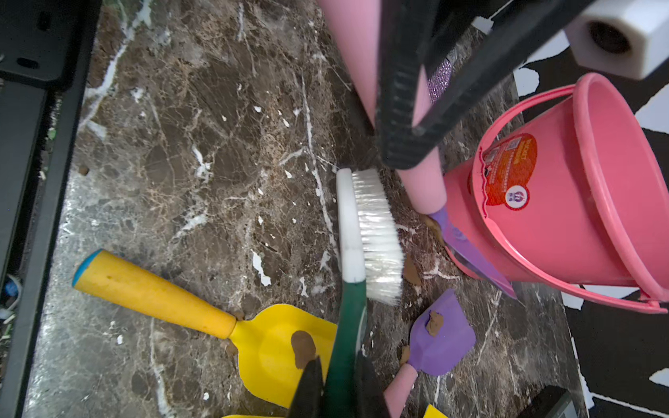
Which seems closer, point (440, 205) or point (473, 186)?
point (440, 205)

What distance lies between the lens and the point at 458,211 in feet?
1.094

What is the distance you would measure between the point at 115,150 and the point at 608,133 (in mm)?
505

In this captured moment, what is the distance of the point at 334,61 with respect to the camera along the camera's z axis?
0.346 metres

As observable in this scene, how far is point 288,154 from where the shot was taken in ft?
0.923

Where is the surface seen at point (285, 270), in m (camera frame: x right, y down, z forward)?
(-0.046, 0.054, 0.251)

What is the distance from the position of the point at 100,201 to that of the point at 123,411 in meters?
0.136

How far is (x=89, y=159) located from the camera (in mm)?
198

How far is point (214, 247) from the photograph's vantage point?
225mm

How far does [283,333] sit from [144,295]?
0.110 m

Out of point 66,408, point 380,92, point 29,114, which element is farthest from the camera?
point 29,114

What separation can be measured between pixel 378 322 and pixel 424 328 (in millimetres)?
60

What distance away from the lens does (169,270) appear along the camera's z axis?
206 millimetres

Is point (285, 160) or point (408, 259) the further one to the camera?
point (408, 259)

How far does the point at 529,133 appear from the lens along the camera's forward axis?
0.278 m

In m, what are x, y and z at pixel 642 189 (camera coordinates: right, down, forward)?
(0.357, -0.021, 0.310)

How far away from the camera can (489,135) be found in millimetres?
315

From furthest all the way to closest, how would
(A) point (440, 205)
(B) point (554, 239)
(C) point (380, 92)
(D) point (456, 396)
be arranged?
(D) point (456, 396)
(B) point (554, 239)
(A) point (440, 205)
(C) point (380, 92)

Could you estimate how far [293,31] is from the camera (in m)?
0.324

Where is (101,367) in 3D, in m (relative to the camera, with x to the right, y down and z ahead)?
(-0.155, 0.098, 0.173)

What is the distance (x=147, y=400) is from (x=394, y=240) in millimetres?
200

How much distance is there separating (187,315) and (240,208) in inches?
3.65
